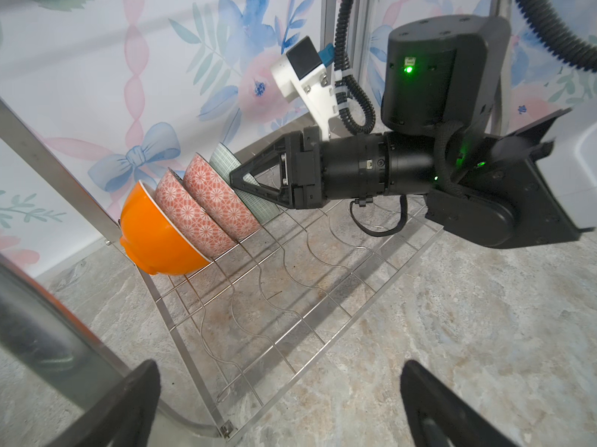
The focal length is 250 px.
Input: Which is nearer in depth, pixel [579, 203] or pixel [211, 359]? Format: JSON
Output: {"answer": "pixel [579, 203]"}
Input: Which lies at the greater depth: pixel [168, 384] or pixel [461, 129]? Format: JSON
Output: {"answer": "pixel [168, 384]"}
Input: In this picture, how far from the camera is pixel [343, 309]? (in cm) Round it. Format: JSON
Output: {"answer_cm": 31}
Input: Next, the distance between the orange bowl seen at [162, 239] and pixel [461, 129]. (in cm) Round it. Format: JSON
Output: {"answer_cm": 26}
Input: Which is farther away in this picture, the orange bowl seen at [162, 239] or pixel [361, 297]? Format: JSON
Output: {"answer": "pixel [361, 297]"}
